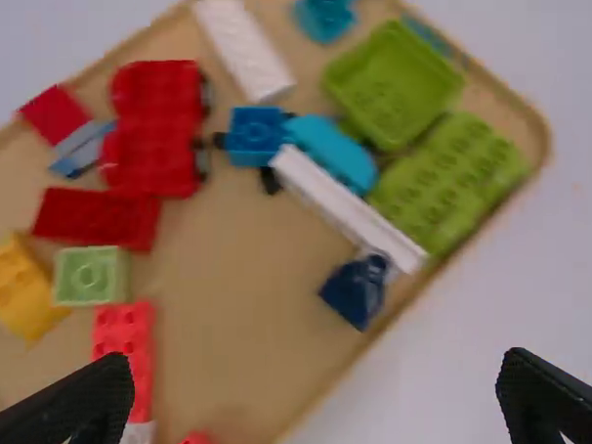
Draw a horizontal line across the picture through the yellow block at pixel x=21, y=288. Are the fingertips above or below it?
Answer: below
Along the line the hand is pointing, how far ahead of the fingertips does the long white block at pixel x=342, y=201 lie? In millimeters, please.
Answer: 127
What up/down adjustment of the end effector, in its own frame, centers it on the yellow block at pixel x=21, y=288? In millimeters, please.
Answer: 50 down
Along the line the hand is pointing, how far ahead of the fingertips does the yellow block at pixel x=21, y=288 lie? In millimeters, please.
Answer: 108
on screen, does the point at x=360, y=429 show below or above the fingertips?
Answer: below
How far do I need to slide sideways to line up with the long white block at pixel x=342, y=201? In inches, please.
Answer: 0.6 to the right
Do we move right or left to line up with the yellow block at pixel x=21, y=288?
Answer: left
